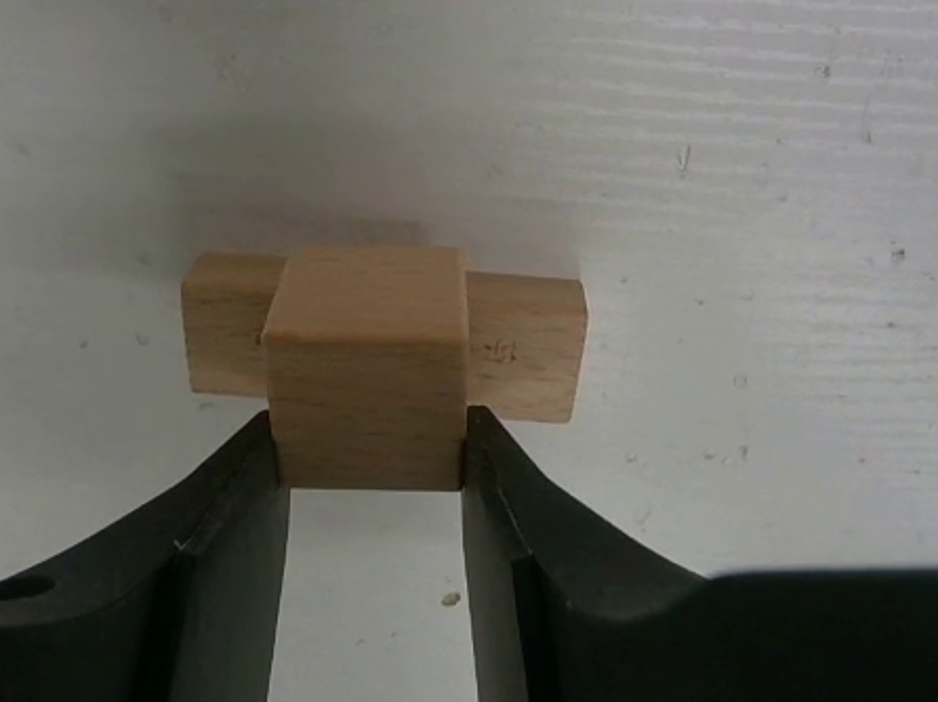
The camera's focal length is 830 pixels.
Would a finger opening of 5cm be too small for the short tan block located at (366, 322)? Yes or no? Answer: No.
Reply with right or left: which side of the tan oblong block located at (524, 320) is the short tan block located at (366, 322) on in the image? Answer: Left.
